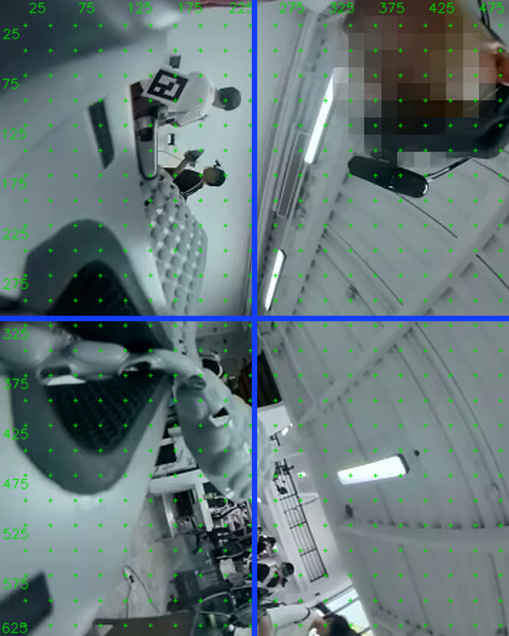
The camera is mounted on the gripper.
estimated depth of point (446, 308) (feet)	6.3
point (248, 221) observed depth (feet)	14.1
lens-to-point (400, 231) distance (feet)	8.5
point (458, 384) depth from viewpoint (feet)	5.6
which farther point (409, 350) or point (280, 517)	point (280, 517)
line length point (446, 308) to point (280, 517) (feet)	13.3
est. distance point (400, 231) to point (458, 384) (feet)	6.9
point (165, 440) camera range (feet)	9.1
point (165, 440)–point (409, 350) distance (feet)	11.9
